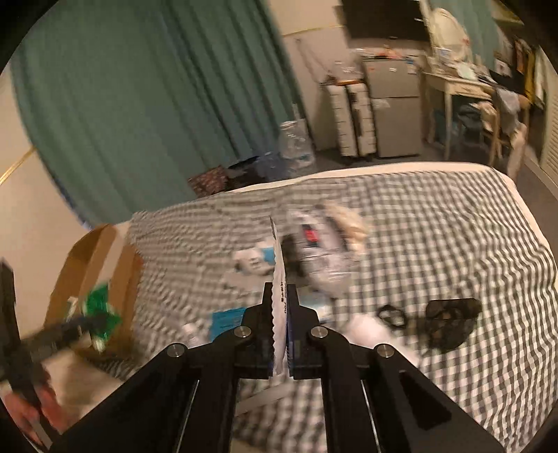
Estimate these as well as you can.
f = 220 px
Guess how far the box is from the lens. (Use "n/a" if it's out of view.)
311 mm

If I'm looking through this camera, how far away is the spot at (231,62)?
1210 mm

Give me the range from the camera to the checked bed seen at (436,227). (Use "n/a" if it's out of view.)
257 mm

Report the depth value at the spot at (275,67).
1226 mm

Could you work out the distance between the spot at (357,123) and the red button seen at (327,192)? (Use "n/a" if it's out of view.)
n/a

